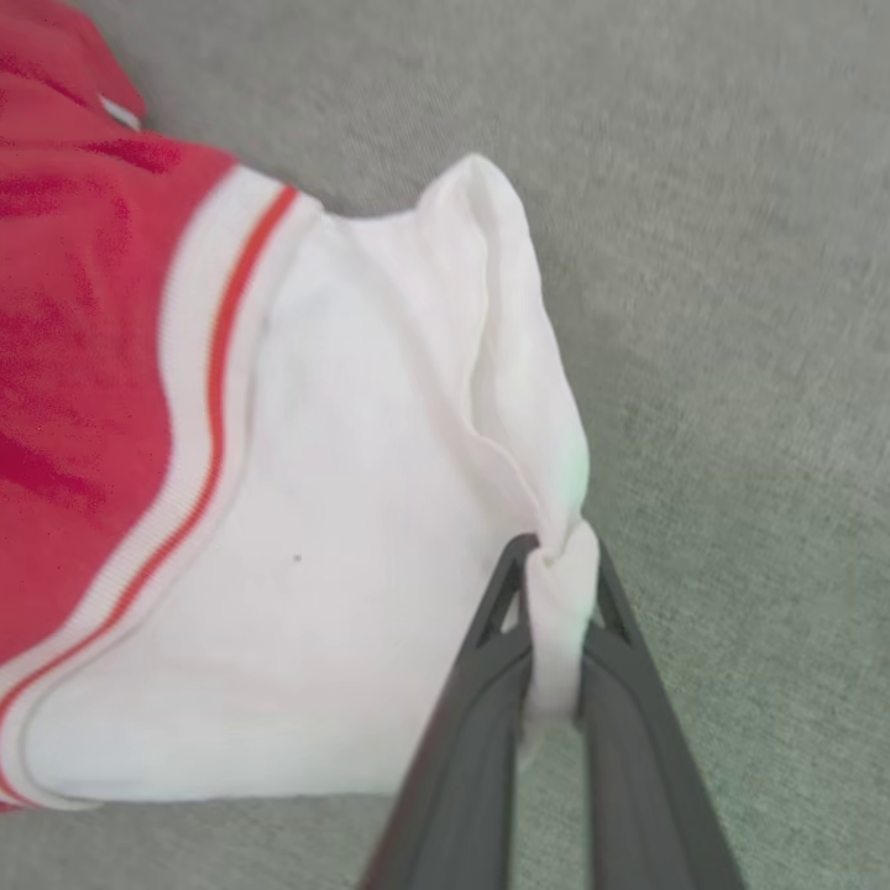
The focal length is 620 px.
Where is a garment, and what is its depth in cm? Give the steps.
Location: (168, 436)
Edge pixels: (173, 140), (173, 799)
Apparent span = 799 - 140 = 659 px
True span ≈ 14.0 cm
Distance = focal length · true span / apparent span = 620 · 14.0 / 659 = 13.2 cm
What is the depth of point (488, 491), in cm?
12.3
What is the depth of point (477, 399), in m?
0.124
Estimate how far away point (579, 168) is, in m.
0.152
